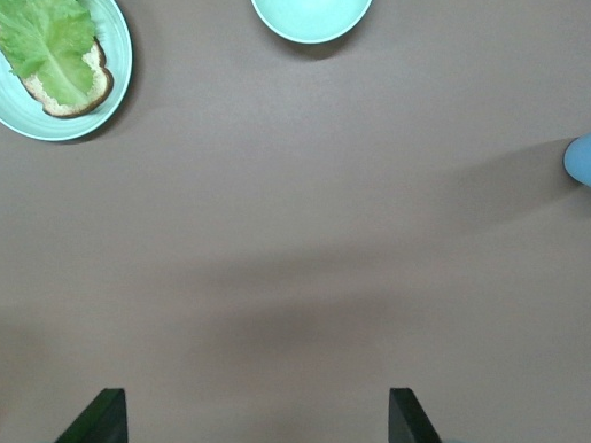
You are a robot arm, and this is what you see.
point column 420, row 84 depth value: 20.8 inches.
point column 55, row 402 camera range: 23.5 inches.
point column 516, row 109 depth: 20.8 inches.
